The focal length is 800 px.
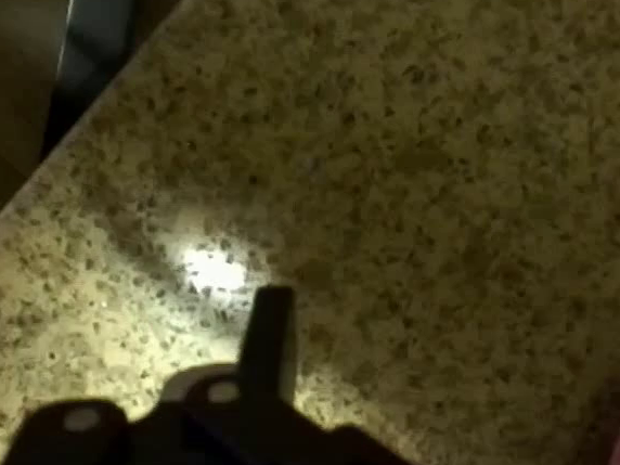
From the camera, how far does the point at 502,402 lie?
0.672ft

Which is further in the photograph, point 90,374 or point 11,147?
point 11,147

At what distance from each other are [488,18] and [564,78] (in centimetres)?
2.4

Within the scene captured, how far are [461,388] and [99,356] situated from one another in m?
0.095

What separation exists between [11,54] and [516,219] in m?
0.980

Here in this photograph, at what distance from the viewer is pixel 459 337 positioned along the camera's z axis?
0.670ft

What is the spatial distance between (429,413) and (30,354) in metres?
0.106

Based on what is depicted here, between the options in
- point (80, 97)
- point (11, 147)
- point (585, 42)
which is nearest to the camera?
point (585, 42)

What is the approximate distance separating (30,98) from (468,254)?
955 mm

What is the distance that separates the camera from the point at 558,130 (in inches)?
7.79

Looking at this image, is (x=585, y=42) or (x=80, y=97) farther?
(x=80, y=97)

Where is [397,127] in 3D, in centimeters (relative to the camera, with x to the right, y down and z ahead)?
(2.2, -2.7, 20.1)

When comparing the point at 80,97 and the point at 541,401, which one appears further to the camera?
the point at 80,97

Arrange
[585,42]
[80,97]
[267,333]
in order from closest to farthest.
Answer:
[267,333] < [585,42] < [80,97]

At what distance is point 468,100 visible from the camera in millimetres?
199

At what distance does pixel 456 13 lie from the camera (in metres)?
0.198

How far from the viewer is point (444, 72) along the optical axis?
19.9 cm

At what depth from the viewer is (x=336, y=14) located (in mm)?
200

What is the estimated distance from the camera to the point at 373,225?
204 mm

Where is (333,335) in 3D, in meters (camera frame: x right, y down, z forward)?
(0.006, 0.027, 0.207)

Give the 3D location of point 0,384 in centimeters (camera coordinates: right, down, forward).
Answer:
(-8.1, 4.0, 21.5)

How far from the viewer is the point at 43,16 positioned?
104.2cm

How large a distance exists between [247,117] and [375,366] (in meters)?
0.072
